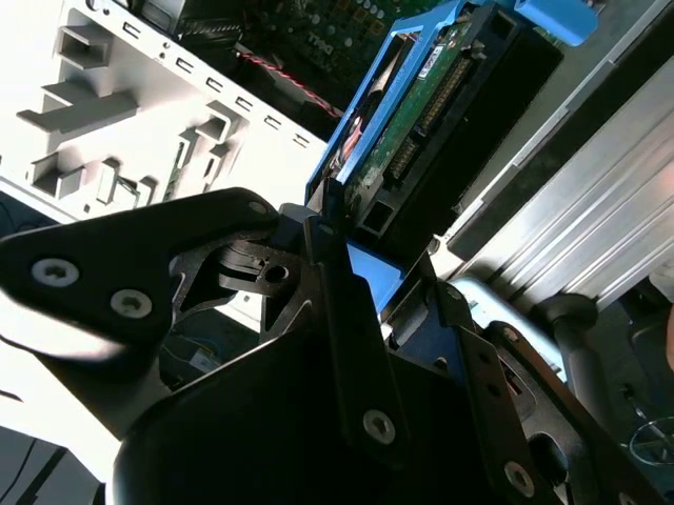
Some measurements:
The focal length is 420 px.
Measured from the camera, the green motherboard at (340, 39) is thirty-nine centimetres away.
